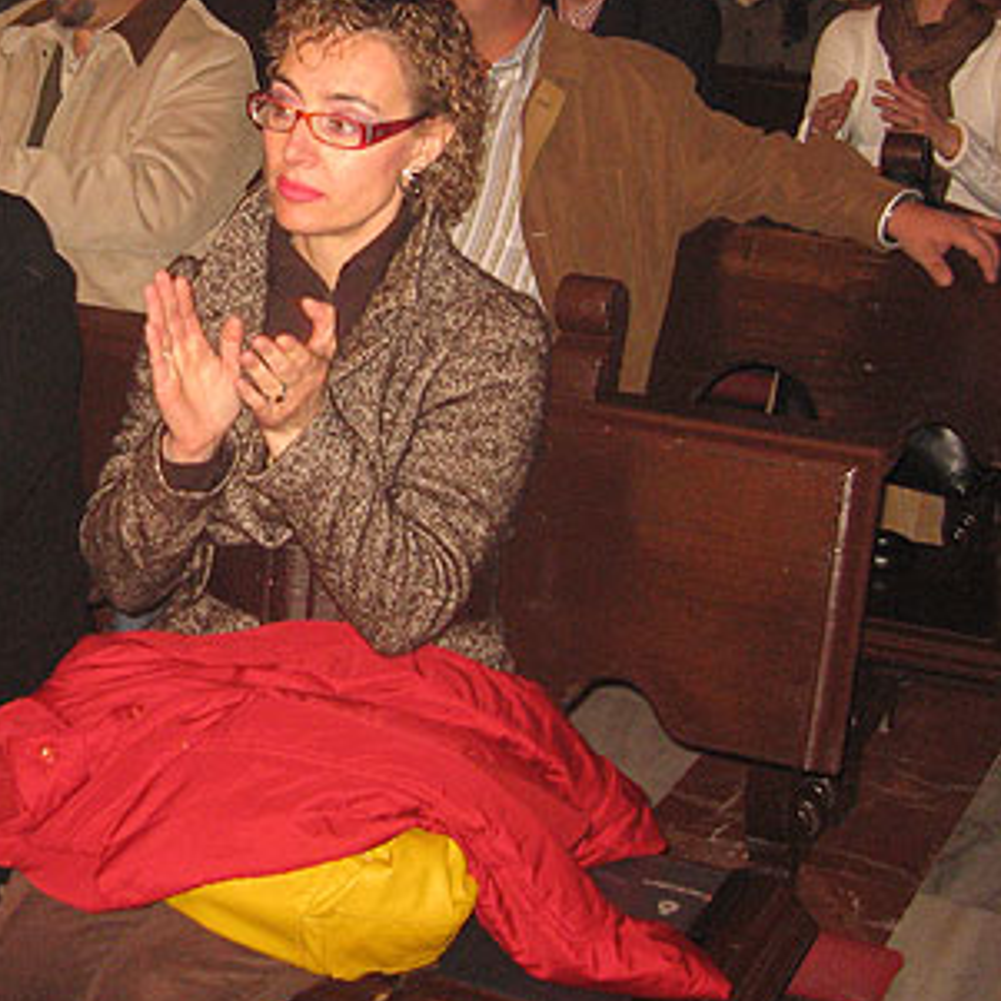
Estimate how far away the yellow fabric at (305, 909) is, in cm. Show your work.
Opposite edges: (194, 923), (462, 851)
True size: about 27.8 cm
Size in the image = sqrt((462 - 194)^2 + (923 - 851)^2) = 278 px
Focal length: about 2170 px
Depth = focal length * true size / size in the image = 2170 * 27.8 / 278 = 217.0 cm
